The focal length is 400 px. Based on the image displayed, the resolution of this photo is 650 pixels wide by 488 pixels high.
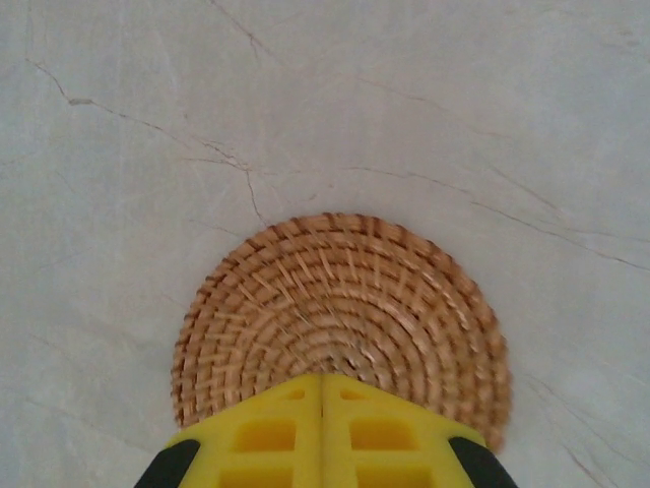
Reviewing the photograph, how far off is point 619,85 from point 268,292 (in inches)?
4.91

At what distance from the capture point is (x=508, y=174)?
12.4 centimetres

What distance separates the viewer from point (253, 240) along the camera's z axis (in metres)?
0.127

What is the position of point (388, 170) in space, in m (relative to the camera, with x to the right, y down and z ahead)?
(0.022, -0.024, 0.127)

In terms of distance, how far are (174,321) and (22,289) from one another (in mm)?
57

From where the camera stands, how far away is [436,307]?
12.2 cm

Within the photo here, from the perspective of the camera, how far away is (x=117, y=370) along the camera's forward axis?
0.137 metres

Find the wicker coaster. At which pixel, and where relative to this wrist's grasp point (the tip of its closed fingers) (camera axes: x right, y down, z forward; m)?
(340, 310), offset (0.006, -0.015, 0.032)

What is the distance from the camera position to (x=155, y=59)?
0.134 meters

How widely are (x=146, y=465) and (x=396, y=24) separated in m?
0.169

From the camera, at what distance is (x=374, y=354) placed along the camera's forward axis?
0.408ft

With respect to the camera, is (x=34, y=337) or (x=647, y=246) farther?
(x=34, y=337)

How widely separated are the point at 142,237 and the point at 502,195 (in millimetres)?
119

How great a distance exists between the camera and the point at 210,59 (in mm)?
132

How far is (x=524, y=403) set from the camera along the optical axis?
12.4cm

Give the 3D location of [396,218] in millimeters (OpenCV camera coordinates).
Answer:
(25, -9, 127)
